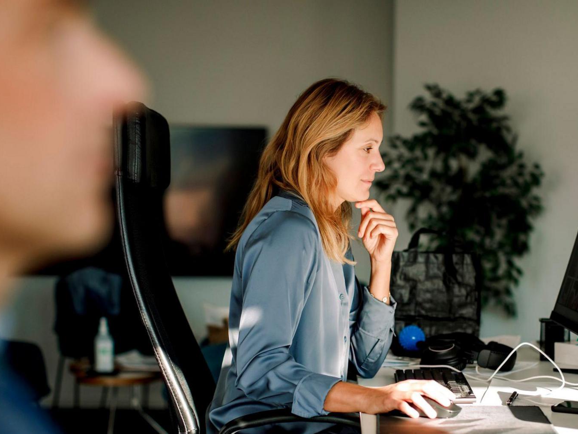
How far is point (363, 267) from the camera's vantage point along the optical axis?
4.09m

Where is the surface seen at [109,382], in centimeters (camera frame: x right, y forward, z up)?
(-80, 292, -73)

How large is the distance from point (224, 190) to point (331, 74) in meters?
1.00

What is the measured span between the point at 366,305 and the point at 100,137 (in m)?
2.82

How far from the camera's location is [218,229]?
13.4ft

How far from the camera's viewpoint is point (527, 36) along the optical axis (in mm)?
3501

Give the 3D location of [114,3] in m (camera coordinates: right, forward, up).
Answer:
(-1.10, 4.15, 1.35)

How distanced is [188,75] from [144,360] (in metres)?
1.91

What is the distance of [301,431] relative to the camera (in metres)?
1.27

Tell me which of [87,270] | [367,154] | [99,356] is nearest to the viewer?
[367,154]

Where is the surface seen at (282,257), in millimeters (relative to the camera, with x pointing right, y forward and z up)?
(-12, 1224, -76)

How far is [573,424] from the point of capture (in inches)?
41.9

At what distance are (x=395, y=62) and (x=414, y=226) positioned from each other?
1.00 m

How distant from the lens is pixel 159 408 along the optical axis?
4057mm

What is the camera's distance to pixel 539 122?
3454 millimetres

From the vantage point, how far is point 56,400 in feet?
13.2

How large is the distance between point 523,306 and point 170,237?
7.04 ft

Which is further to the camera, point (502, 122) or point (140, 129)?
point (502, 122)

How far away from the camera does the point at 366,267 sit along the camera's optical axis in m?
4.11

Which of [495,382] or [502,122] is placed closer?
[495,382]

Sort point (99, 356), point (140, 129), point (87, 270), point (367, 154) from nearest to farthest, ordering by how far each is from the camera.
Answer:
point (140, 129)
point (367, 154)
point (99, 356)
point (87, 270)

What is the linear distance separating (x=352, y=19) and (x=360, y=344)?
2.99 meters
